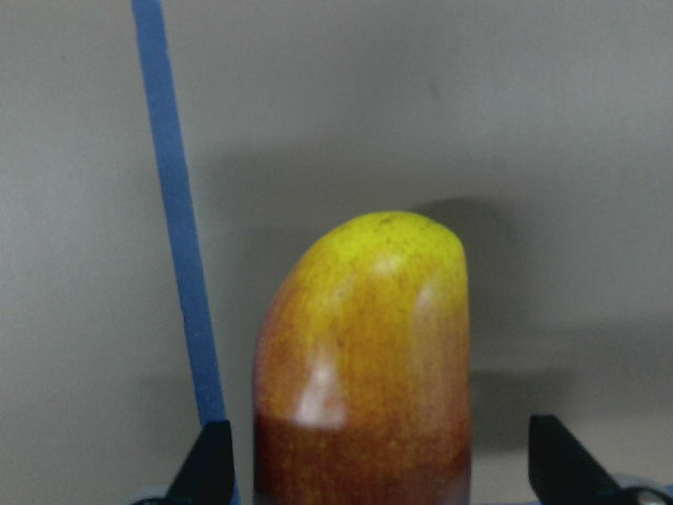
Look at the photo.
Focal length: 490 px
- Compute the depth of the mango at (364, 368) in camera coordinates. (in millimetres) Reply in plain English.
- The camera is separated from the mango at (364, 368) by 117 mm.
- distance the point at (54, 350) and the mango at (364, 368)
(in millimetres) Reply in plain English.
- A straight line from the point at (54, 350) to the mango at (364, 368) would be 123 mm long.
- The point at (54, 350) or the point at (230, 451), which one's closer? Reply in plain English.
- Of the point at (230, 451) and the point at (54, 350), the camera is closer to the point at (230, 451).
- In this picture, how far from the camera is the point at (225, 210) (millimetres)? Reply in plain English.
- The distance between the lens and the point at (225, 210) is 167 mm.
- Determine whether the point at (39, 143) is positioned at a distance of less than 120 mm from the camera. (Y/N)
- N
